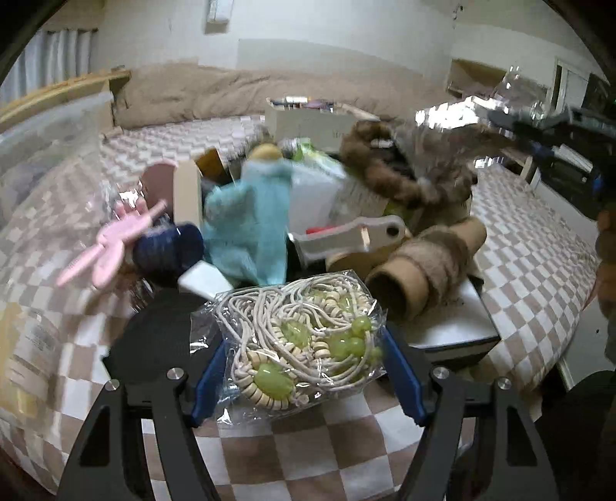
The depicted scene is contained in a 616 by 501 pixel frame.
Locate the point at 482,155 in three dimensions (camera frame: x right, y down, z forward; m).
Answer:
(0.126, -0.078, 0.120)

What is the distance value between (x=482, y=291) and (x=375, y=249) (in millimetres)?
201

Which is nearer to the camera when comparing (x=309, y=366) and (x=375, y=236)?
(x=309, y=366)

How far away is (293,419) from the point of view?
0.15 m

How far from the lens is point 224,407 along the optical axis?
0.301ft

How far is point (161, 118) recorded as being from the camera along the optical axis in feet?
2.26

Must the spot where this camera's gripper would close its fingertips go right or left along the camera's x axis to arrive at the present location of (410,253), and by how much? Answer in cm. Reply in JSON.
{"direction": "right", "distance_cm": 7.3}

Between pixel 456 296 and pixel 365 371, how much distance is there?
0.461 feet

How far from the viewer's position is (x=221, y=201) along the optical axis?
21.1 centimetres

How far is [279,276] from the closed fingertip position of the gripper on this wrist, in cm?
6.1

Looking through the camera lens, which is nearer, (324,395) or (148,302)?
(324,395)

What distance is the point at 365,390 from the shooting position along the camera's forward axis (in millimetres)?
168

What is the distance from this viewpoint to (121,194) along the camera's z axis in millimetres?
253

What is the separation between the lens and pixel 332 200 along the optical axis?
254mm

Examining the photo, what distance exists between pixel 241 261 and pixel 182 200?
13.9 centimetres

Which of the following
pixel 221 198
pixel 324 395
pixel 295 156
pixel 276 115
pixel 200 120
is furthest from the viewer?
pixel 200 120

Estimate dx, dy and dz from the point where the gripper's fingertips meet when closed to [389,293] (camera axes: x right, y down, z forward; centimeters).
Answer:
(5.9, -1.5, 2.6)

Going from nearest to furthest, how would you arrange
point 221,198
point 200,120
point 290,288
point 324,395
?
point 324,395 → point 290,288 → point 221,198 → point 200,120

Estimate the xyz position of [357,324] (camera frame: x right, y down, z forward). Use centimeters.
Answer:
(2.5, 2.9, 11.2)

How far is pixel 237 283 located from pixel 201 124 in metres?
0.83

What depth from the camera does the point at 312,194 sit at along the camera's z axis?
0.23 meters

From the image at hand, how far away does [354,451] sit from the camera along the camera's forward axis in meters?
0.13

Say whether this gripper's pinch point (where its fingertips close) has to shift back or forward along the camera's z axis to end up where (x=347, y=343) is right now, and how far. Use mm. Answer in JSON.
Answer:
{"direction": "back", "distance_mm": 23}

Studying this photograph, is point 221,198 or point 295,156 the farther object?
point 295,156

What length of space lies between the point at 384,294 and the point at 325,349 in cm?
7.1

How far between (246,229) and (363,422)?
0.18 m

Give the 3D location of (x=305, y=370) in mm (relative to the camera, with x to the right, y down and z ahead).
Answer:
(0, 48, 99)
